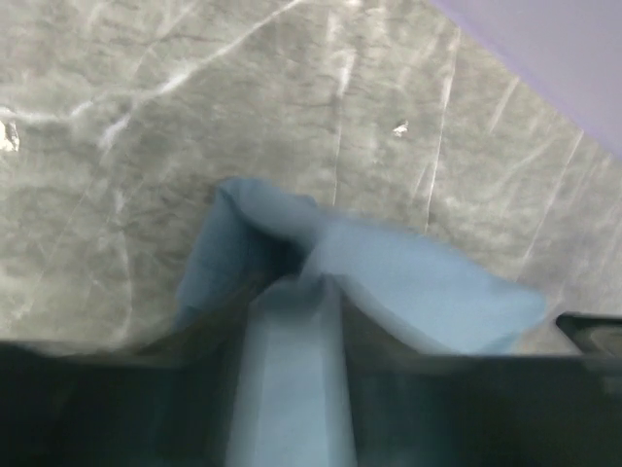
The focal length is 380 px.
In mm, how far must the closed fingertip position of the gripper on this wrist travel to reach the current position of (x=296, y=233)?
84

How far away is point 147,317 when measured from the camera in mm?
206

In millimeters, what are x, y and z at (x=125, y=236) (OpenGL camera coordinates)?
(-93, 0, -192)

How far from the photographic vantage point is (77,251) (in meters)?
0.182

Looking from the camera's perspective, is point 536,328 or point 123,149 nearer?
point 123,149

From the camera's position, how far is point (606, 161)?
47.7 cm

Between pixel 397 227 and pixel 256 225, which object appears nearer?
pixel 256 225

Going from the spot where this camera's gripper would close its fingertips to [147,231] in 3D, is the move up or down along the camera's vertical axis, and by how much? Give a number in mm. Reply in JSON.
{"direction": "up", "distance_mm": 20}

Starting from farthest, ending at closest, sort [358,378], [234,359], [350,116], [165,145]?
[350,116] > [165,145] > [234,359] > [358,378]

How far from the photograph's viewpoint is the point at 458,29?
0.289m

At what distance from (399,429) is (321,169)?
0.208m

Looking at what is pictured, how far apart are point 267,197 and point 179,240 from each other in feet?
0.182

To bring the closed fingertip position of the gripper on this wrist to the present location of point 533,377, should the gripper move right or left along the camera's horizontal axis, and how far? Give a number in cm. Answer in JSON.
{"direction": "right", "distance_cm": 2.5}

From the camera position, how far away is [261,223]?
22.1 centimetres

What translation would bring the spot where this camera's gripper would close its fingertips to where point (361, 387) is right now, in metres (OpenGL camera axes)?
(0.015, -0.008, 0.085)

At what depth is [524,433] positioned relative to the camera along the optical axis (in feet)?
0.097

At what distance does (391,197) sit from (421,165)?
1.50 inches

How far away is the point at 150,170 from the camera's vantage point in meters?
0.192

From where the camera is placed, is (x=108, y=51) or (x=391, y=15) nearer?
(x=108, y=51)

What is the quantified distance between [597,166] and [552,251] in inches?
4.96

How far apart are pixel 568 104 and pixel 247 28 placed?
340 mm

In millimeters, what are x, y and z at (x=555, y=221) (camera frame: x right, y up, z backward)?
(285, 17, -437)

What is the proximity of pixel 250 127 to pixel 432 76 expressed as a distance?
0.511 ft

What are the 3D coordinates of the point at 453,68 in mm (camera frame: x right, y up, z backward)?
(112, 131, -295)

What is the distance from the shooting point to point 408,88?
0.274 metres

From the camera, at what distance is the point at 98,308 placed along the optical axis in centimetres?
19.2

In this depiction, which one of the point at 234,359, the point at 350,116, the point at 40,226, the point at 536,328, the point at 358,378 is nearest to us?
the point at 358,378
